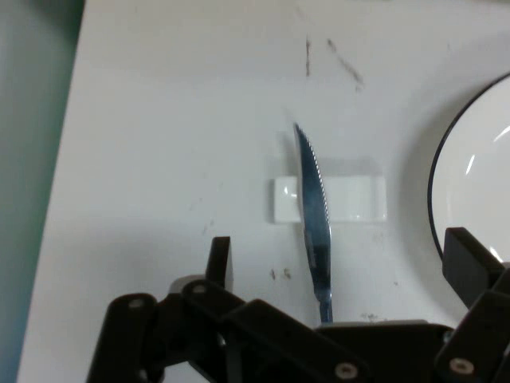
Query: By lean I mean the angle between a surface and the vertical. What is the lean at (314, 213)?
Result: 84 degrees.
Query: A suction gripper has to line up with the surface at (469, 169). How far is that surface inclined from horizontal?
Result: 28 degrees.
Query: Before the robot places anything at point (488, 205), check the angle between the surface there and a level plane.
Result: 7 degrees.
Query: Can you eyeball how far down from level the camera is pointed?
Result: 78 degrees.
